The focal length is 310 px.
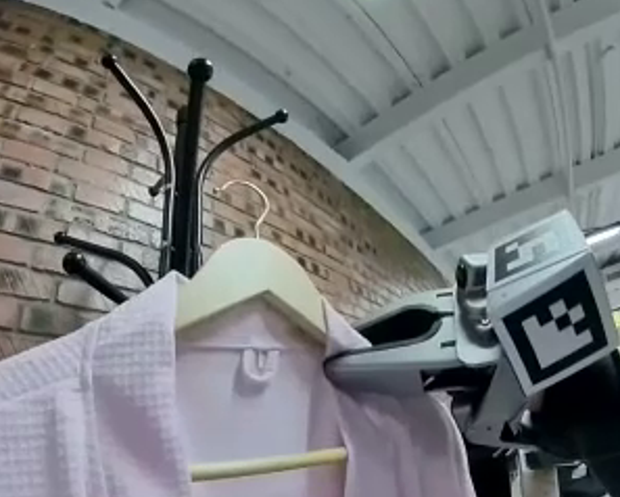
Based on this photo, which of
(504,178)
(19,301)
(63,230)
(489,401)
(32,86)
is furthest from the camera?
(504,178)

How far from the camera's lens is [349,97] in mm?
2076

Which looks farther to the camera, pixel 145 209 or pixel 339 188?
pixel 339 188

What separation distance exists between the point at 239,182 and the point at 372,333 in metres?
0.905

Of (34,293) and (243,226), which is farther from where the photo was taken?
(243,226)

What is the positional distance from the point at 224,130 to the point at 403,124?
1.308 meters

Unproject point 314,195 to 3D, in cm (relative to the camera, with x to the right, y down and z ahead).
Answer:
(2.1, -24.5, 151.5)

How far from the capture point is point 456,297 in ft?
0.754

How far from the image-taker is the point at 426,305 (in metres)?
0.246

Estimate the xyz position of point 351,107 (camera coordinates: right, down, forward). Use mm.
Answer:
(286, -925, 2144)

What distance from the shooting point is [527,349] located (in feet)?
0.532

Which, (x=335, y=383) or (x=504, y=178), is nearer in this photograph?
(x=335, y=383)

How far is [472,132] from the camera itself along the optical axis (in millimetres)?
2384

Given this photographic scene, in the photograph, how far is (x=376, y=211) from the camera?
2161mm

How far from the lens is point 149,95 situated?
95.3cm

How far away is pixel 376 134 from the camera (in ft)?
7.098

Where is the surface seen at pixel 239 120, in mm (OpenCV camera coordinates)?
(-274, -542, 1316)

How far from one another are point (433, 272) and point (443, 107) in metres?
1.356

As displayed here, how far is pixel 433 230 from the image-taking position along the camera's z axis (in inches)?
129.22

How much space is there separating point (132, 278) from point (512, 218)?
3356 millimetres

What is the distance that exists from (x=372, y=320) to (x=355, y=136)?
2.154 metres

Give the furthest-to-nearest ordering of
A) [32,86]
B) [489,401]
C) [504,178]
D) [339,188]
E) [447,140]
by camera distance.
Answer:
[504,178] > [447,140] > [339,188] > [32,86] > [489,401]

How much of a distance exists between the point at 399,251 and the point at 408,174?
2.559 ft
